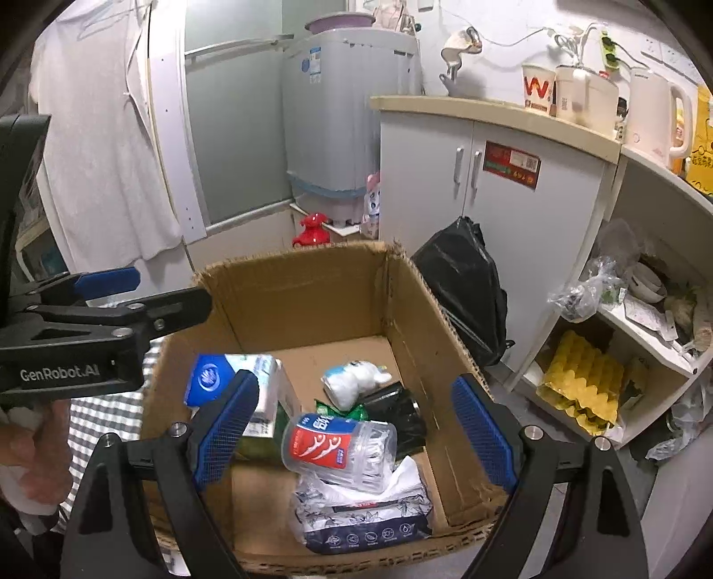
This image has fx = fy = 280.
Which is closest to the camera between the cardboard box at (312,294) and the dark cup at (397,412)? -> dark cup
Looking at this photo, what's the depth of the small white toy at (357,379) (m)? Leave out the unit. -> 0.279
Which is further off, the surface at (373,229) or the red label at (339,446)? -> surface at (373,229)
